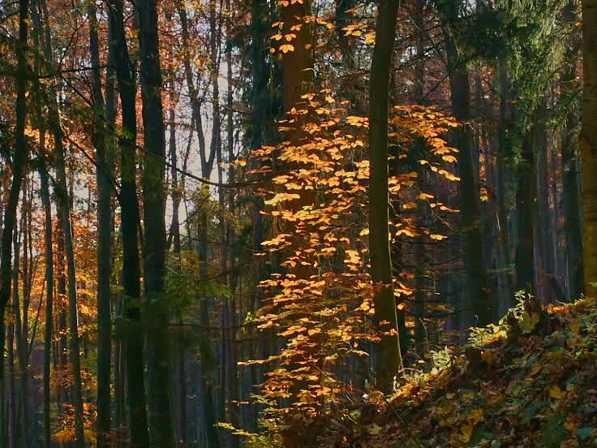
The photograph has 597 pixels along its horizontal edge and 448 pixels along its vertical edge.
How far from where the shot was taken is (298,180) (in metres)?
9.26

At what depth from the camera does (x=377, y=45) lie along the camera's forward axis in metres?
9.08

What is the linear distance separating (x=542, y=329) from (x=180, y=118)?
26263mm

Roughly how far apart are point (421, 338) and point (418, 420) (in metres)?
17.0

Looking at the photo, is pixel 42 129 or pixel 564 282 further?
pixel 564 282

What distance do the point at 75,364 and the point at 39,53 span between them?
14.7 m

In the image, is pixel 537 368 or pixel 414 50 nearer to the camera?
pixel 537 368

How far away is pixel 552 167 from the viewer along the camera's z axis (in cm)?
3767

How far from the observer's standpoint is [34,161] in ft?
35.4

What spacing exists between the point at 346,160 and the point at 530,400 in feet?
16.1

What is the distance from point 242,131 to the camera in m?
28.1

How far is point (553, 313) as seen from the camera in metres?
7.20

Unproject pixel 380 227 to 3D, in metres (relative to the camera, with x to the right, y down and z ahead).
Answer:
(0.93, 0.04, 8.86)

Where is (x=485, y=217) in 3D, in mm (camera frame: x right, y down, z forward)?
(6966, -220, 29093)

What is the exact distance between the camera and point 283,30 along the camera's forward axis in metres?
10.3

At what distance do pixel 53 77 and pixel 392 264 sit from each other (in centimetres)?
550

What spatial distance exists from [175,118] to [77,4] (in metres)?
16.9

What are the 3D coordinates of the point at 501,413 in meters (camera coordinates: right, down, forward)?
(1.59, 1.48, 6.06)

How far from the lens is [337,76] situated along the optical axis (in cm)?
1145

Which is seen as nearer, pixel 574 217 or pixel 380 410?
pixel 380 410

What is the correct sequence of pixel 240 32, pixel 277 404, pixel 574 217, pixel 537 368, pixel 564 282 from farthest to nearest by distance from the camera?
1. pixel 564 282
2. pixel 574 217
3. pixel 240 32
4. pixel 277 404
5. pixel 537 368

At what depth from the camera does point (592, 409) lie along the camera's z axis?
544 centimetres

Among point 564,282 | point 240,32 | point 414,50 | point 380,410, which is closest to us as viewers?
point 380,410
